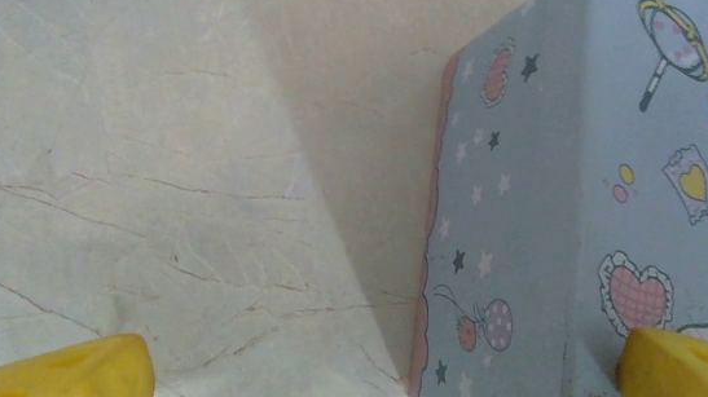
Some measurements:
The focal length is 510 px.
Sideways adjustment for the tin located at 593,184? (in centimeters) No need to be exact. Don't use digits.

right by four centimetres

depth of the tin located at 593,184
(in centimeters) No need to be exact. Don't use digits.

ten centimetres

